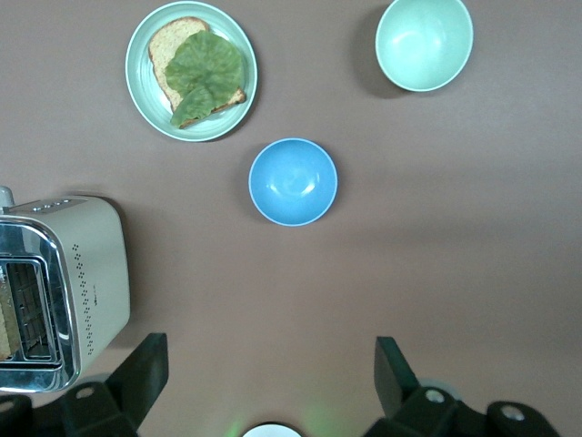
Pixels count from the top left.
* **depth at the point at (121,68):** 55.2 centimetres.
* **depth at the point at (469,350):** 66.1 centimetres.
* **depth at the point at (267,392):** 68.9 centimetres.
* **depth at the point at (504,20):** 53.1 centimetres.
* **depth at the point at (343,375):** 67.7 centimetres.
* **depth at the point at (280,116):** 57.0 centimetres.
